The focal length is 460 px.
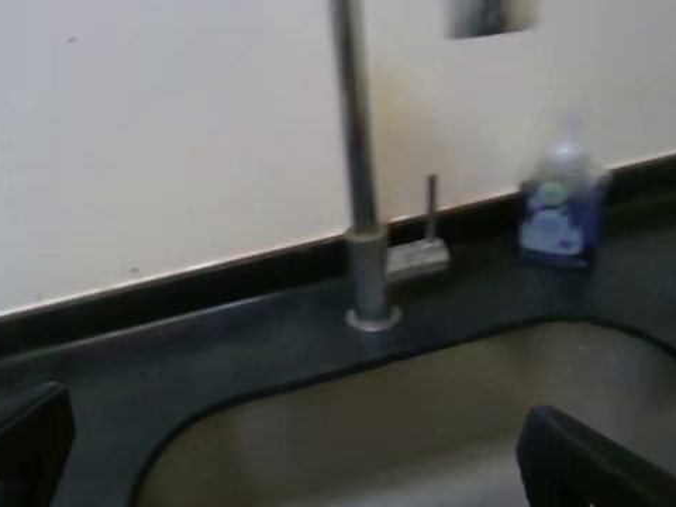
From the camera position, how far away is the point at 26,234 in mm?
428

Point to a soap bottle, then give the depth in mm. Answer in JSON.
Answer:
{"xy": [561, 203], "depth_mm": 471}

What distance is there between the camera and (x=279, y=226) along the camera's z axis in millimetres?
499

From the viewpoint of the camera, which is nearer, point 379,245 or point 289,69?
point 379,245

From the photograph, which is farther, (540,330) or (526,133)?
(526,133)

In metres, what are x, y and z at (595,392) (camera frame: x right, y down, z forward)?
(0.223, 0.122, 0.423)

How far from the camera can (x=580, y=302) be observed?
1.469 feet

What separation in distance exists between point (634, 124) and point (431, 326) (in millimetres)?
357

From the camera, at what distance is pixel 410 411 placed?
1.401 feet

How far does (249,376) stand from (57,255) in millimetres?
238

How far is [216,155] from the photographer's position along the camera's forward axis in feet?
1.473

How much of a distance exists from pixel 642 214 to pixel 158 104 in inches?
21.53

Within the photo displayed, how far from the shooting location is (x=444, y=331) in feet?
1.416

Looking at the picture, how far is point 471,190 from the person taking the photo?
0.544 metres

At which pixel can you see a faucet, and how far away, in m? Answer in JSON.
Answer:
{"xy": [358, 169], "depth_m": 0.380}

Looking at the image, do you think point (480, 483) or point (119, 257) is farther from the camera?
point (119, 257)

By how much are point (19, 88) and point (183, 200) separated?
6.77 inches

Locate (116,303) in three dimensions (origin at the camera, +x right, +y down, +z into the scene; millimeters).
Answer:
(-237, 53, 471)

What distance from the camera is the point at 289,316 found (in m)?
0.479
